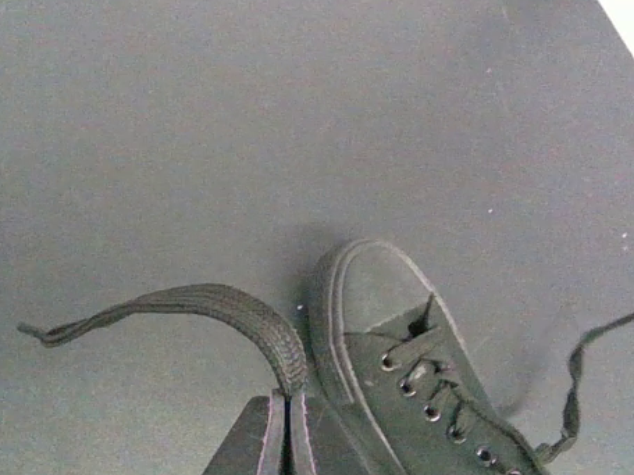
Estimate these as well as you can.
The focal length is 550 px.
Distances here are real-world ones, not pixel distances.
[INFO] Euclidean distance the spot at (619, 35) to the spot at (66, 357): 28.4 in.
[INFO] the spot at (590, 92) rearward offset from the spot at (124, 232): 11.8 in.
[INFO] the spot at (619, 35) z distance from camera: 27.0 in.
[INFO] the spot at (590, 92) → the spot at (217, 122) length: 17.0 in.
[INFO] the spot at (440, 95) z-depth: 18.3 in.
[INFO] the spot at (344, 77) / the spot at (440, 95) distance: 3.7 in.
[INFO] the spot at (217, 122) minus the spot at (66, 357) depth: 3.8 in.
